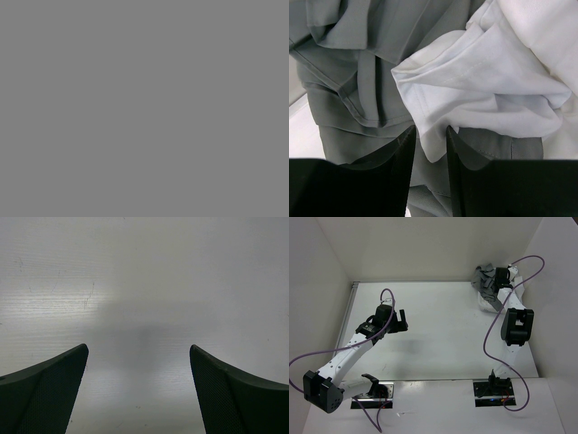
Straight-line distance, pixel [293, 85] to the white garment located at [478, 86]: three hundred thirty-seven millimetres.
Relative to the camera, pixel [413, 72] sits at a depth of one hundred forty millimetres.
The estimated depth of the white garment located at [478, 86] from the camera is one hundred thirty-five millimetres.
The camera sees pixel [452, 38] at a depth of one hundred fifty-three millimetres.
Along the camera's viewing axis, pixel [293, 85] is three hundred twelve millimetres out.
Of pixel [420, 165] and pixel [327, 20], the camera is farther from pixel [327, 20].
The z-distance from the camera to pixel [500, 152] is one hundred fifty-five millimetres.
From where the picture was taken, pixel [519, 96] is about one hundred fifty-three millimetres away.
